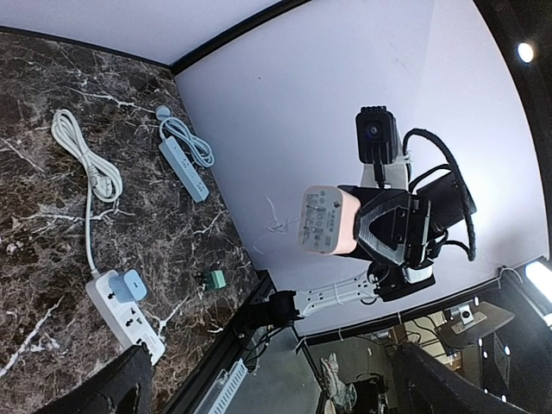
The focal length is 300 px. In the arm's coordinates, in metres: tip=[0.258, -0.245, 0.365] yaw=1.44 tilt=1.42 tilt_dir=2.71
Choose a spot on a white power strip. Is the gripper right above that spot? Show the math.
White power strip: at (125, 318)
Going straight down, the gripper lands at: (4, 364)
Offset right in the image ≈ 0.136 m
Offset up in the image ≈ 0.137 m
Image right, in the arm's axes = (cos(yaw), sin(yaw)) = (cos(1.44), sin(1.44)) = (0.130, 0.991)
Image up, in the arm's axes = (-sin(yaw), cos(yaw)) = (-0.991, 0.130)
Move = offset right · image right + offset up · image up = 0.136 · (0.130, 0.991) + 0.137 · (-0.991, 0.130) = (-0.118, 0.153) m
Target = tip + move = (0.258, -0.245) + (-0.118, 0.153) = (0.140, -0.092) m
Distance to move = √((-0.118)² + 0.153²) = 0.193 m
Lined up (within 0.02 m)? 0.193 ≥ 0.02, so no
